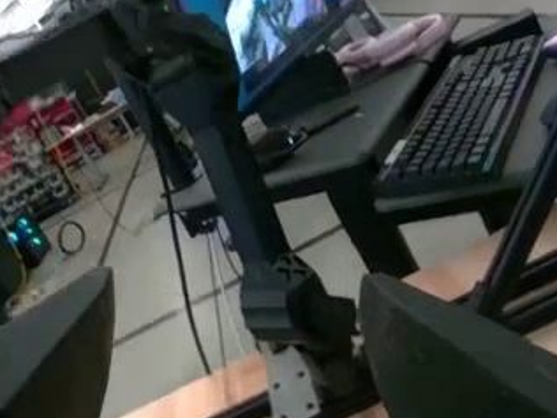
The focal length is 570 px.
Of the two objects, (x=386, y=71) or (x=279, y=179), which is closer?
(x=279, y=179)

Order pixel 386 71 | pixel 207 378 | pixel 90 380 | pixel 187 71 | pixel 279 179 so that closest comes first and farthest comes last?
pixel 90 380, pixel 187 71, pixel 207 378, pixel 279 179, pixel 386 71

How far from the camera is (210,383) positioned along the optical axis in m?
0.753

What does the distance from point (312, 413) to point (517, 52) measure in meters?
0.706

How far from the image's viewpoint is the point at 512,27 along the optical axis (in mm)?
1070

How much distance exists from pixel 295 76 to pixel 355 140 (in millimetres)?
258

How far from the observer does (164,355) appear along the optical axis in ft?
8.554

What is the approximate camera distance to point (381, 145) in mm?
847

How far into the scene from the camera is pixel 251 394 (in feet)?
2.287

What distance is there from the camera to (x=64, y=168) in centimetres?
490.6

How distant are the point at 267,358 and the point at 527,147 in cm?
41.3

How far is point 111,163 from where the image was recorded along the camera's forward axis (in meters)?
5.190

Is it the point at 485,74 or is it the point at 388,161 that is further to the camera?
the point at 485,74

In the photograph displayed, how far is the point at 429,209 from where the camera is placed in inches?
31.33

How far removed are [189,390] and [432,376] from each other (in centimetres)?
72.0

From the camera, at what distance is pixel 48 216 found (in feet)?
16.142

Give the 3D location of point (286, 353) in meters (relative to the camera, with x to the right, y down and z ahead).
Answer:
(0.007, 0.168, 0.679)

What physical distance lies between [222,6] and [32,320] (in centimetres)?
80.5

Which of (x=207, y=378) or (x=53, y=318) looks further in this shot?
(x=207, y=378)

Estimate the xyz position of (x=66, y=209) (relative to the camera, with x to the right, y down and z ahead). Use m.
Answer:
(-1.964, 0.002, 5.058)

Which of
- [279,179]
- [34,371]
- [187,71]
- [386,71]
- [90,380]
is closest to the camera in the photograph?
[34,371]

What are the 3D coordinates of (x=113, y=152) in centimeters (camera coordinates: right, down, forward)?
(-154.4, -52.8, 517.4)

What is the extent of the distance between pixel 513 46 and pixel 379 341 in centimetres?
103.9
